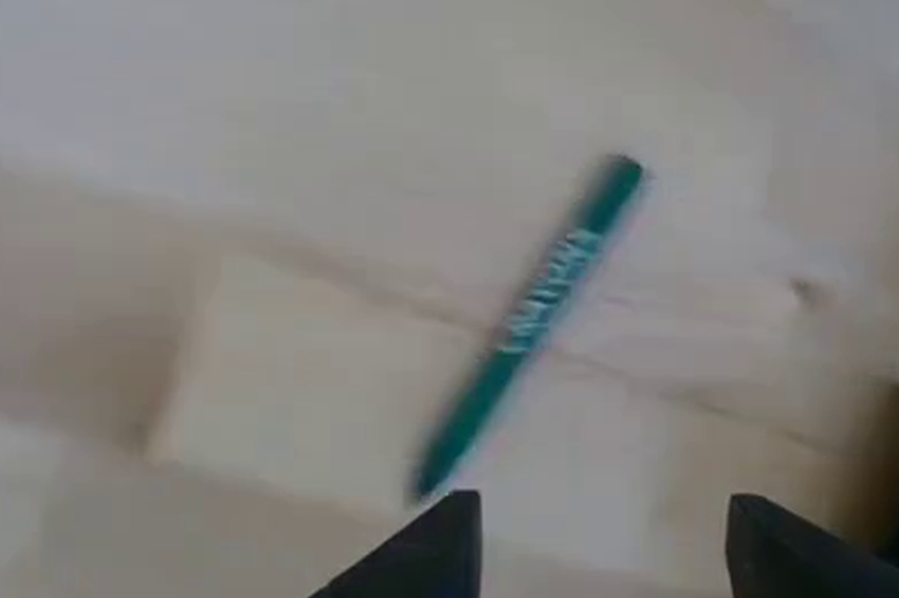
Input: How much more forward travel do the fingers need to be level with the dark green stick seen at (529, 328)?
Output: Around 64 mm to go.
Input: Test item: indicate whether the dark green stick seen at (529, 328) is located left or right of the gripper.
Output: Confirmed: left.
